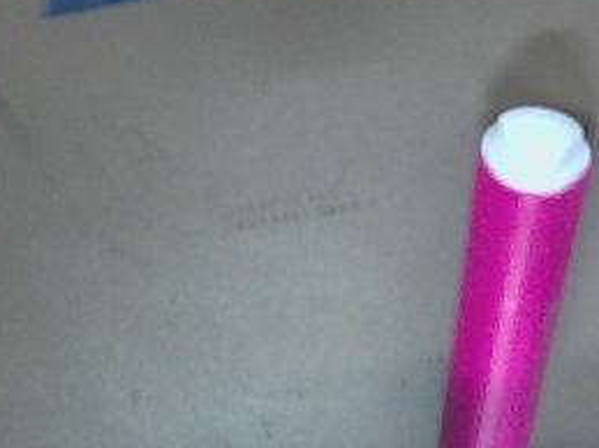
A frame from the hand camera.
Q: Which is closest to the camera between the point at (424, 8) and the point at (132, 432)?
A: the point at (424, 8)
Q: What's the 3D distance the point at (424, 8) to the point at (590, 135)? I need it in m.
A: ~0.031m
Q: Is the point at (590, 135) farther from the camera than the point at (415, 416), or is it the other way around?
A: the point at (415, 416)
Q: How far from the camera would you say the point at (139, 347) is? I need it in m.
A: ~0.194m
Q: is the point at (528, 125) further away than 0.06m from cam
Write 1 for yes and 0 for no.
A: 1
